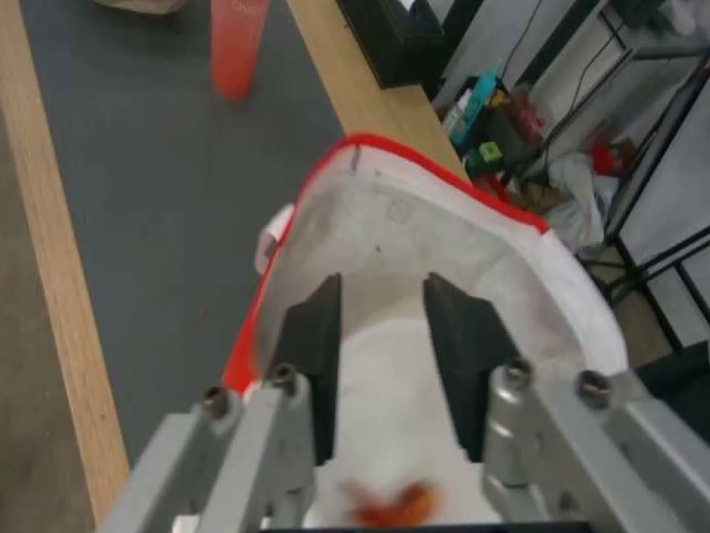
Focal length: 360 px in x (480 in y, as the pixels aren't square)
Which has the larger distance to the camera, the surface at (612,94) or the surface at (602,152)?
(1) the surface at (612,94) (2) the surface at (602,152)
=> 2
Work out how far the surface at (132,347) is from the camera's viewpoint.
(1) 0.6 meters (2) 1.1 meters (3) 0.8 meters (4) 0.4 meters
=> 4
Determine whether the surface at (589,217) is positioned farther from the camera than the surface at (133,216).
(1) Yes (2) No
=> 1
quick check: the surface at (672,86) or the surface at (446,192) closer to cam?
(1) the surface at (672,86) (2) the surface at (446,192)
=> 2
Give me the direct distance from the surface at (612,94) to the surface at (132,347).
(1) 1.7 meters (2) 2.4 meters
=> 2
